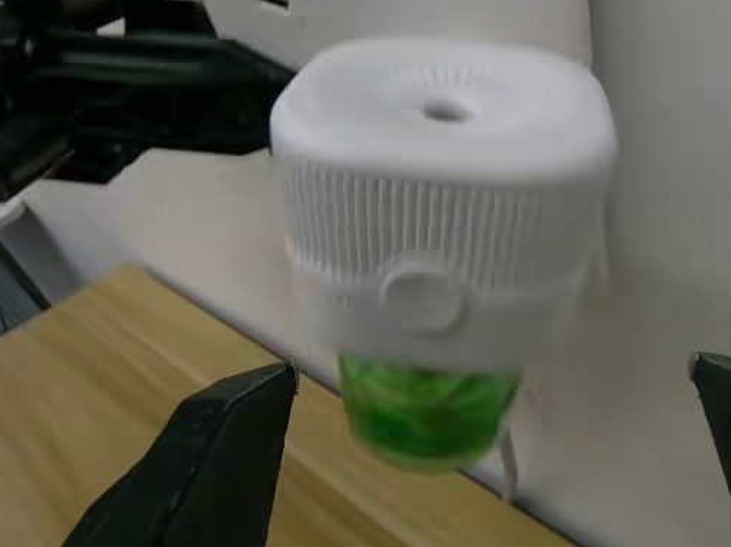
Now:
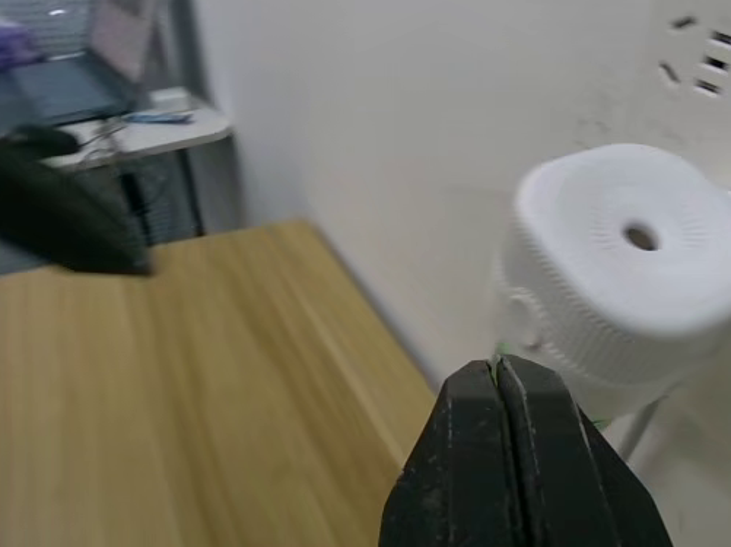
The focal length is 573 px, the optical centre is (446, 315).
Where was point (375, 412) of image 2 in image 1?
hidden
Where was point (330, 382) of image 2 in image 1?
hidden
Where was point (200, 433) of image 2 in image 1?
hidden
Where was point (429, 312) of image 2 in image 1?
[272, 308]
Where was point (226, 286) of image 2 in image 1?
[69, 361]
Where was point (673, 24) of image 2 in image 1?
out of view
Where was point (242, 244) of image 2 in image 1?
[73, 313]
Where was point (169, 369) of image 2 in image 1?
[33, 465]
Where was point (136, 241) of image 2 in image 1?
out of view
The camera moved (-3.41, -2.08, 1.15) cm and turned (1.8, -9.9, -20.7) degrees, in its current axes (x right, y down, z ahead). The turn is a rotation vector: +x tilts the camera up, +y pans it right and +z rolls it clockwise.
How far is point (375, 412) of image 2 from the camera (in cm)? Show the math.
Match in image 1: hidden, so can't triangulate
Estimated depth ≈ 44.2 cm
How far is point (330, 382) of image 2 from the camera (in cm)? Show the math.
Match in image 1: hidden, so can't triangulate
Estimated depth ≈ 46.7 cm
